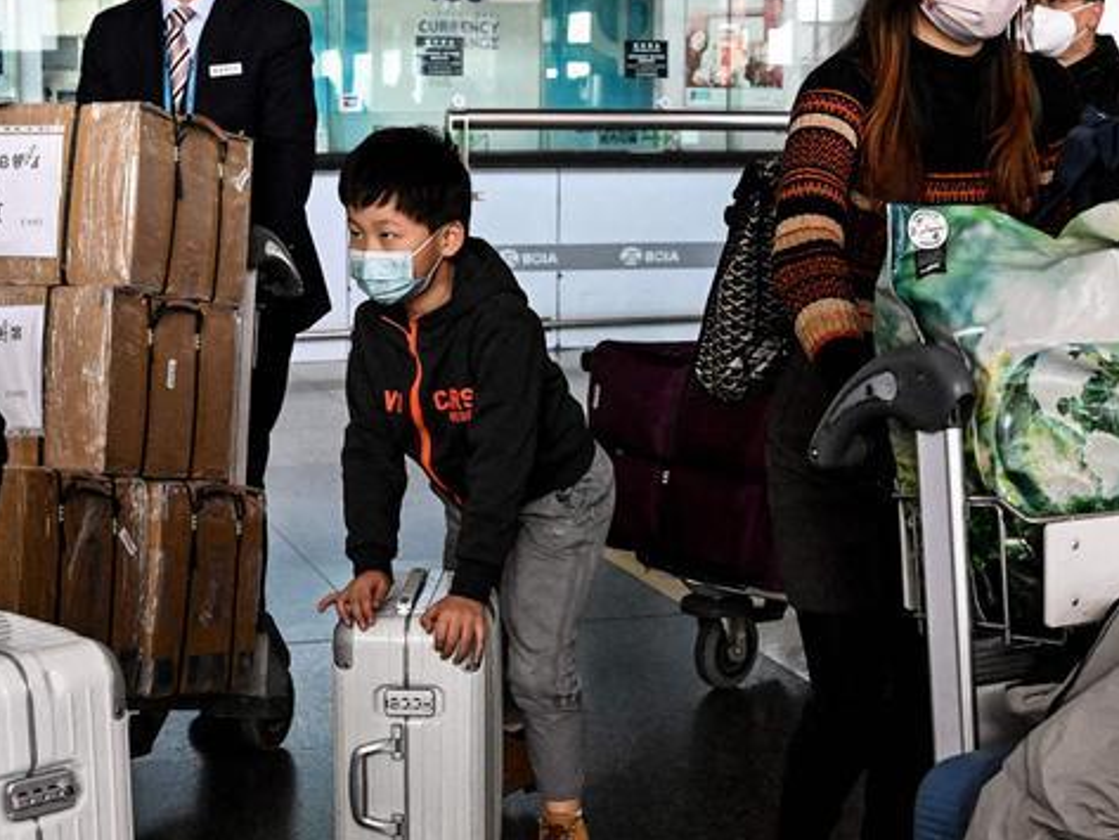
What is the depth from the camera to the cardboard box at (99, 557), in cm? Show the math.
Opposite edges: (105, 480), (119, 660)
True size across the line of sight ≈ 33.7 cm
Size in pixels = √((119 − 105)² + (660 − 480)²) = 181 px
Focal length ≈ 2200 px
Distance = focal length × true size ÷ size in pixels = 2200 × 33.7 ÷ 181 = 409.6 cm
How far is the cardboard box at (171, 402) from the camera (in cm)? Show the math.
Opposite edges: (177, 306), (167, 478)
True size across the line of sight ≈ 33.2 cm
Size in pixels = √((177 − 167)² + (478 − 306)²) = 172 px
Distance = focal length × true size ÷ size in pixels = 2200 × 33.2 ÷ 172 = 424.7 cm
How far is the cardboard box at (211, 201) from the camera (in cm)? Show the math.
Opposite edges: (205, 123), (211, 303)
True size across the line of sight ≈ 35.0 cm
Size in pixels = √((211 − 205)² + (303 − 123)²) = 180 px
Distance = focal length × true size ÷ size in pixels = 2200 × 35.0 ÷ 180 = 427.8 cm
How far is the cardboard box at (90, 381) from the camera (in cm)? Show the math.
Opposite edges: (104, 288), (95, 475)
True size across the line of sight ≈ 34.6 cm
Size in pixels = √((104 − 95)² + (475 − 288)²) = 187 px
Distance = focal length × true size ÷ size in pixels = 2200 × 34.6 ÷ 187 = 407.1 cm
